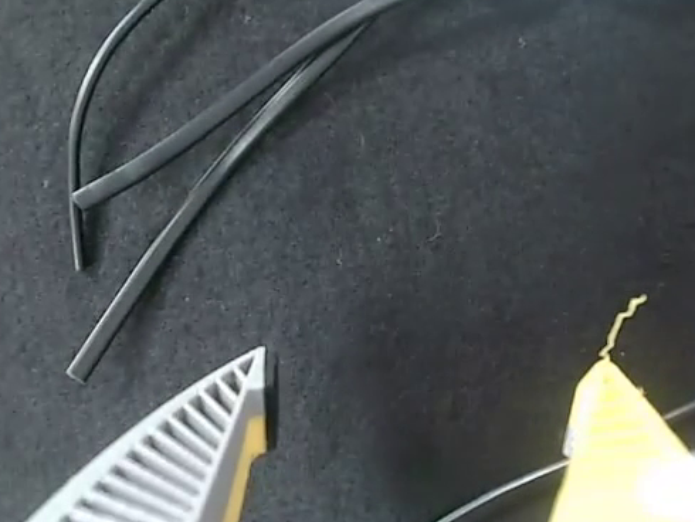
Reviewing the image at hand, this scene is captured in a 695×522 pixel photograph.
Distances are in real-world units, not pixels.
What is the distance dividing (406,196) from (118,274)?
79mm

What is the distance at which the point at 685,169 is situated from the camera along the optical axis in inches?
6.00

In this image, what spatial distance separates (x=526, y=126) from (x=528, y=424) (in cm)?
7.0

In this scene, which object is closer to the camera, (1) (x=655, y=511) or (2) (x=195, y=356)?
(1) (x=655, y=511)

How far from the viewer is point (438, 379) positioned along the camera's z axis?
151 millimetres

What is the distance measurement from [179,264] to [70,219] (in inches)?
1.44

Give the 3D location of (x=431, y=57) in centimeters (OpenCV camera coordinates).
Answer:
(2.1, -5.2, 16.8)

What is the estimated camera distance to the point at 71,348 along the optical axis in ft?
0.55

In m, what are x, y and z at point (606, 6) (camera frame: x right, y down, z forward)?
(0.063, -0.062, 0.163)

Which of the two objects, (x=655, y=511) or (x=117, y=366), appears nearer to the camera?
(x=655, y=511)

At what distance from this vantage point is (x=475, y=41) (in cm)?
16.7

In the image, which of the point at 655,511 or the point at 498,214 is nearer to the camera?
the point at 655,511

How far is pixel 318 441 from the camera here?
153 mm

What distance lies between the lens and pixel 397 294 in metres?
0.16

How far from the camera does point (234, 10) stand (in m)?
0.18

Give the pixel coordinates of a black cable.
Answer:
(475, 511)

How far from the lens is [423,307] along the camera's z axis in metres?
0.15
